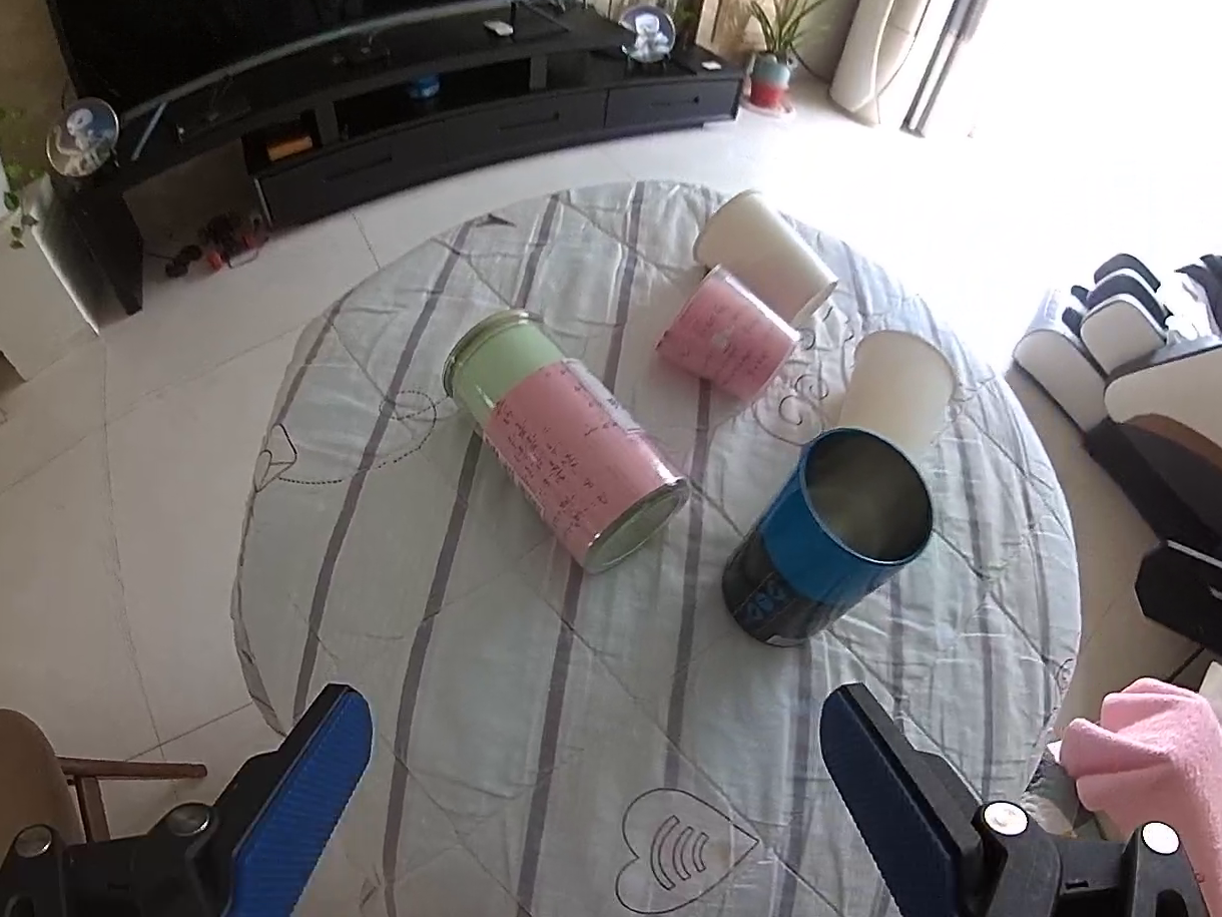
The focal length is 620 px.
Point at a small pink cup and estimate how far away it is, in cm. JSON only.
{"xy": [724, 338], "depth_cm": 34.6}
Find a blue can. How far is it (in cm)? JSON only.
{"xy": [852, 514], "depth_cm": 25.4}
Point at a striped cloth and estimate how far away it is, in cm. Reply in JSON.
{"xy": [557, 713], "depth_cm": 29.2}
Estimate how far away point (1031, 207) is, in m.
2.001
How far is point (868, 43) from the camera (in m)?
1.781
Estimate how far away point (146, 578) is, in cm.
101.6
